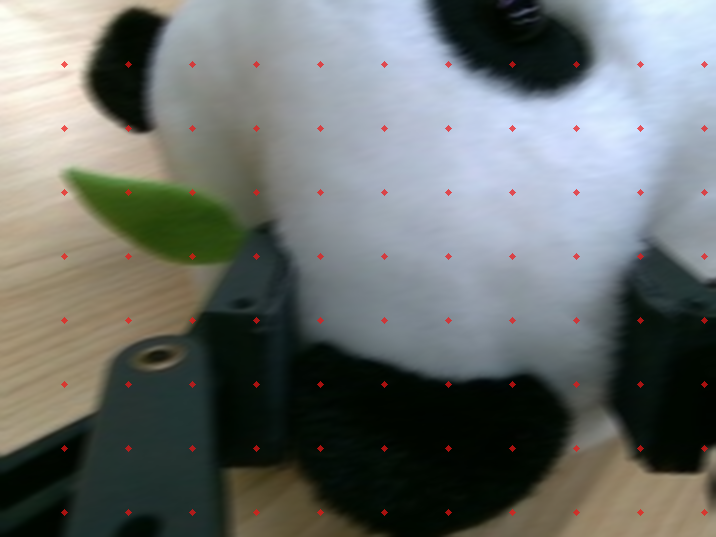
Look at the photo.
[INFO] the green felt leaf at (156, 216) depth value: 11.8 centimetres.
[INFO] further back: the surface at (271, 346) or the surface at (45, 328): The surface at (45, 328).
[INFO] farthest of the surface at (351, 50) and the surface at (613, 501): The surface at (613, 501).
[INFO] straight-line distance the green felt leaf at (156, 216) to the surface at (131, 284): 3.9 centimetres.
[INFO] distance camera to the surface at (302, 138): 9.5 centimetres.
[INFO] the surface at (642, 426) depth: 7.7 centimetres.
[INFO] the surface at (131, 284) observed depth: 15.0 centimetres.
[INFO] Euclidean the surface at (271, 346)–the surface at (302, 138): 3.8 centimetres.
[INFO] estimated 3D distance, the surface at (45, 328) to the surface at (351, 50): 10.1 centimetres.
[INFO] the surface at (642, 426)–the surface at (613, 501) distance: 7.7 centimetres.
